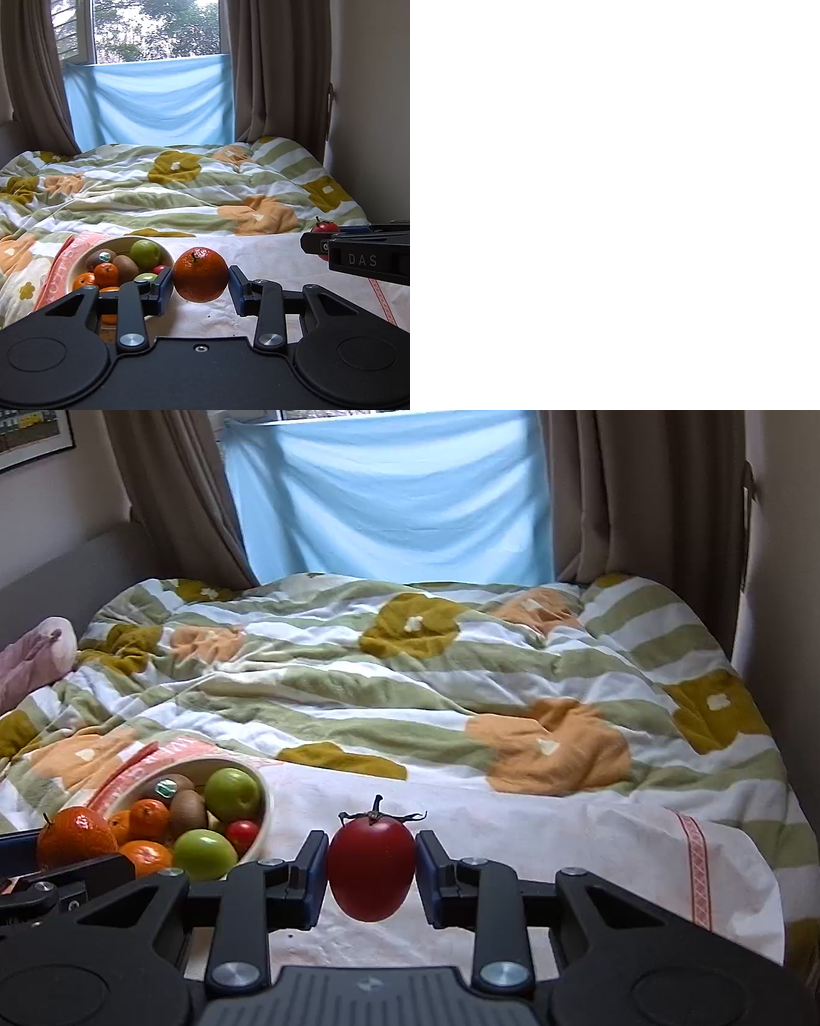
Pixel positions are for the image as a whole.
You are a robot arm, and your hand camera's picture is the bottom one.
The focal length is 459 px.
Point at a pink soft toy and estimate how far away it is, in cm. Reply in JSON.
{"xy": [24, 663], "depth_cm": 98.6}
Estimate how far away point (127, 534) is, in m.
1.471
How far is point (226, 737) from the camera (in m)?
0.907
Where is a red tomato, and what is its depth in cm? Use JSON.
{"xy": [372, 868], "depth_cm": 12.6}
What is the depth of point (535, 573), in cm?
139.4
